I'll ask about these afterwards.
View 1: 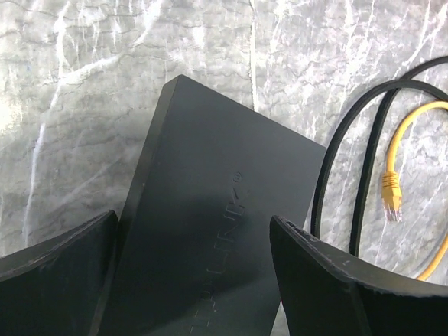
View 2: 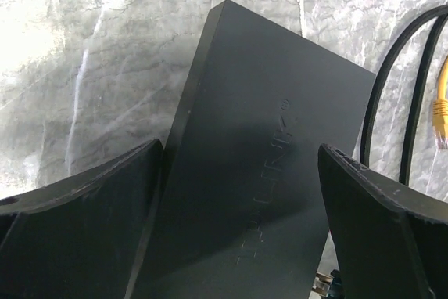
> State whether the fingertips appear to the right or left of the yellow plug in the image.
left
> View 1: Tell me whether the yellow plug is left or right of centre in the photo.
right
